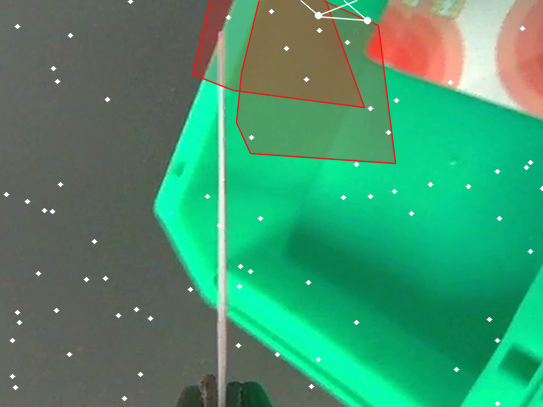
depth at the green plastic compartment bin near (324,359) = 191 millimetres
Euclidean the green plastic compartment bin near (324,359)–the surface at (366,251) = 53 millimetres
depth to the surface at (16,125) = 374 millimetres
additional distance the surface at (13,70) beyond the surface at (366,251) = 154 millimetres
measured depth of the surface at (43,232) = 349 millimetres
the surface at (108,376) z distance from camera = 308 millimetres
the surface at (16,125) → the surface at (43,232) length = 84 millimetres
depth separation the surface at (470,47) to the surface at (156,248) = 86 millimetres
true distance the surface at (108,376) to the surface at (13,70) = 228 millimetres
